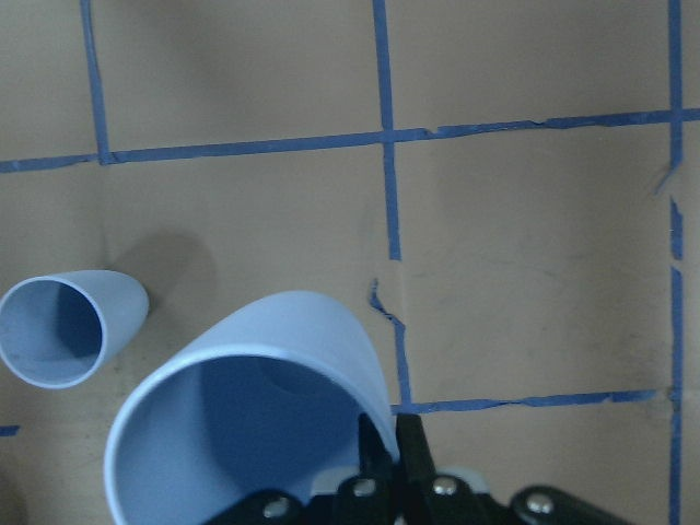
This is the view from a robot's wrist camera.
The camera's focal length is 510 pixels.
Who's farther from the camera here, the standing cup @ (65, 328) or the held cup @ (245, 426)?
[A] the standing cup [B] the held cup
A
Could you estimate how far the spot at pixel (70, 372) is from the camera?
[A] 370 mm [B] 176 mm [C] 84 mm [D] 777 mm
A
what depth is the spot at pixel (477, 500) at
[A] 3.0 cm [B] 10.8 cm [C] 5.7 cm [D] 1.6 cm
B
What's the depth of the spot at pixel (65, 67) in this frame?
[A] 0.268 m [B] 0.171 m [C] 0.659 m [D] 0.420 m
D
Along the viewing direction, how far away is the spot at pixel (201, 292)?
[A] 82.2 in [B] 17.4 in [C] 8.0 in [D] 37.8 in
B
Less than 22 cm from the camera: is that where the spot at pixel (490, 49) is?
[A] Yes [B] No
B
